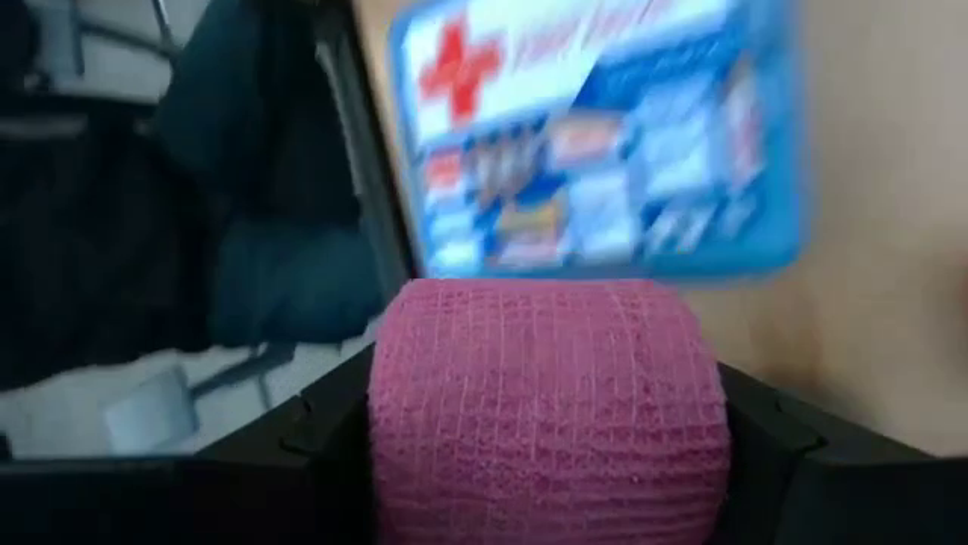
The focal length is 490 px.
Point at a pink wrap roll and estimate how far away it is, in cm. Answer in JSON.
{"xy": [548, 397], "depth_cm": 6.9}
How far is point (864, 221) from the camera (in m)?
0.17
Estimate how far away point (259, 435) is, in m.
0.06
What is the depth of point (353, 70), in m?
0.28
